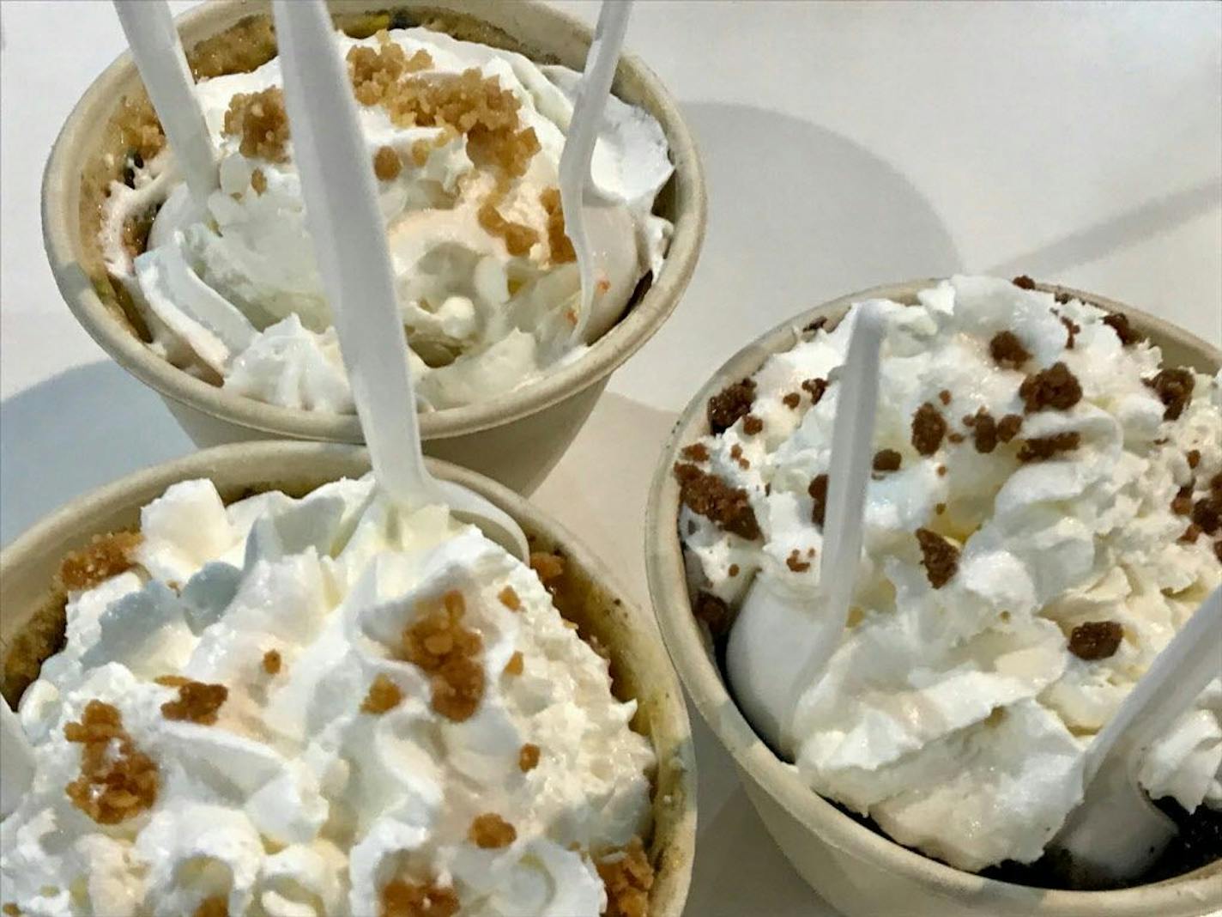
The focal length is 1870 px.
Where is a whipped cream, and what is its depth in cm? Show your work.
Position in the image: (434, 239)
Edges: (116, 277), (659, 190)
Size in pixels = √((659 − 116)² + (277 − 190)²) = 550 px
Physical size ≈ 10.6 cm
Depth = focal length × physical size / size in pixels = 1870 × 10.6 / 550 = 36.0 cm
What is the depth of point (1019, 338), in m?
0.33
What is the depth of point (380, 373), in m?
0.29
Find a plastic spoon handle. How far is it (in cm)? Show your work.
Position in the image: (846, 481)
Edges: (813, 683), (872, 301)
Size in pixels = √((872 − 813)² + (683 − 301)²) = 387 px
Physical size ≈ 5.8 cm
Depth = focal length × physical size / size in pixels = 1870 × 5.8 / 387 = 28.0 cm
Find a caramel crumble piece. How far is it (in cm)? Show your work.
Position in the image: (447, 655)
Edges: (432, 599), (463, 719)
Size in pixels = √((463 − 432)² + (719 − 599)²) = 124 px
Physical size ≈ 1.9 cm
Depth = focal length × physical size / size in pixels = 1870 × 1.9 / 124 = 28.7 cm
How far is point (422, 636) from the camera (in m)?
0.29
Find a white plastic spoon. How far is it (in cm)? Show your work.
Position in the image: (792, 616)
Edges: (763, 734), (880, 308)
Size in pixels = √((880 − 763)² + (734 − 308)²) = 442 px
Physical size ≈ 7.3 cm
Depth = focal length × physical size / size in pixels = 1870 × 7.3 / 442 = 30.9 cm
